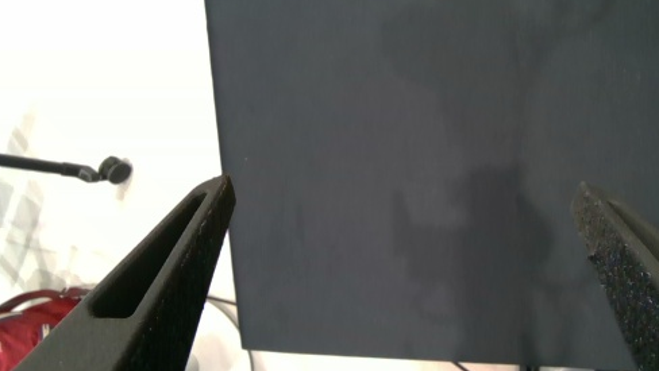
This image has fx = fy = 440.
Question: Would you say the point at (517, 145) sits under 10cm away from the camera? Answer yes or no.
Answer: No

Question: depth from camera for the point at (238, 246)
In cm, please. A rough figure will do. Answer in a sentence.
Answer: The depth of the point at (238, 246) is 45cm.

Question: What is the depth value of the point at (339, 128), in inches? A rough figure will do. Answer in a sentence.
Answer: The point at (339, 128) lies at roughly 16in from the camera.

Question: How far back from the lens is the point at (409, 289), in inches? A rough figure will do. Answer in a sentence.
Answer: In this image, the depth of the point at (409, 289) is roughly 15in.

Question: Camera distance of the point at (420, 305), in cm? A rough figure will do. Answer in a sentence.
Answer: Relative to the camera, the point at (420, 305) sits at a depth of 39cm.

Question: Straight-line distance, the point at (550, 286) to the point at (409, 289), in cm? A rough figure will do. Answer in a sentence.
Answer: The direct distance between the point at (550, 286) and the point at (409, 289) works out to 12cm.

